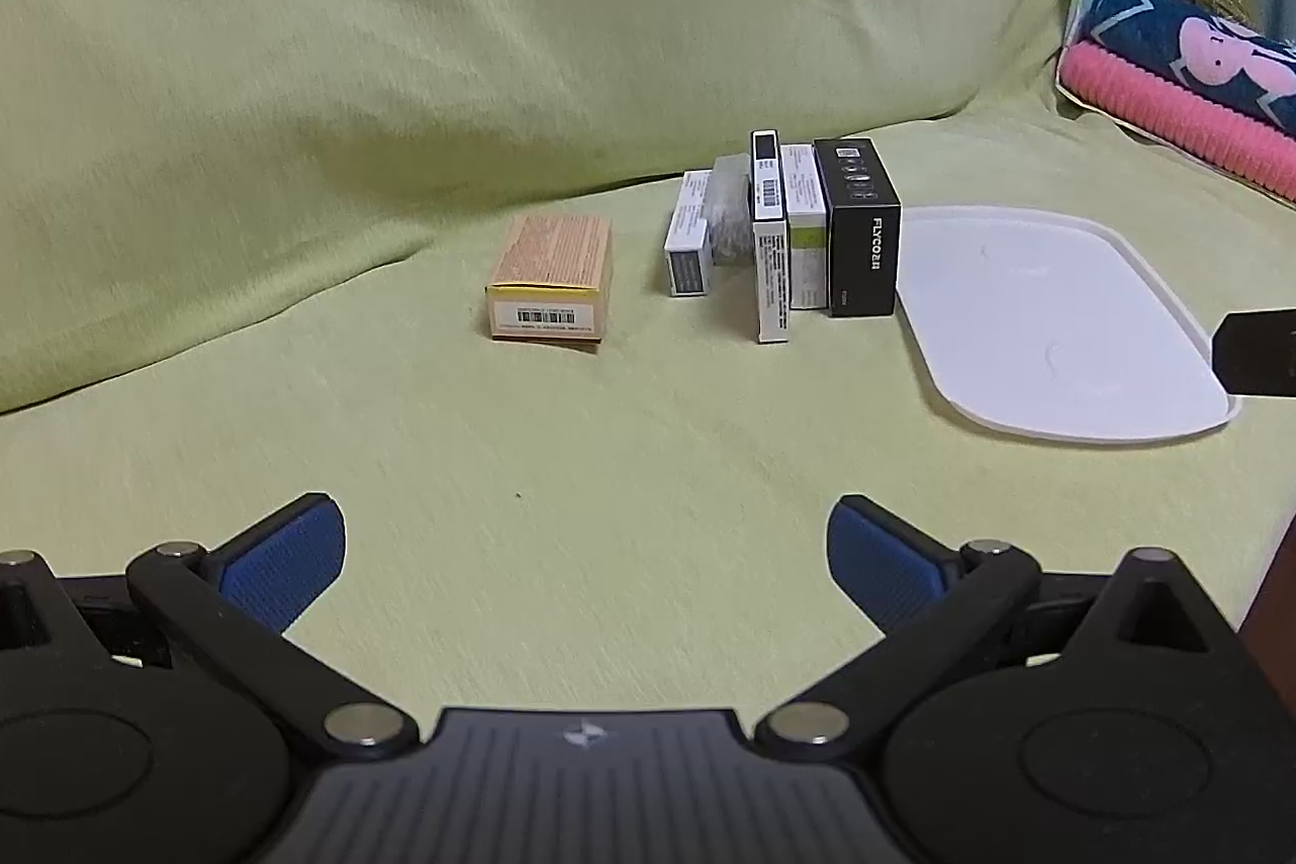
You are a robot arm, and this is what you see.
Which way should a virtual pan shift the view, right or left, so that the white tray near (1043,325) drifts toward the edge?

left

Would shoving the white tray near (1043,325) rightward bring it closer to the middle of the picture?

no

Of two statements, 'the black box near (864,206) is left of the centre' and 'the black box near (864,206) is right of the centre', which is false, the second or the first?

the first

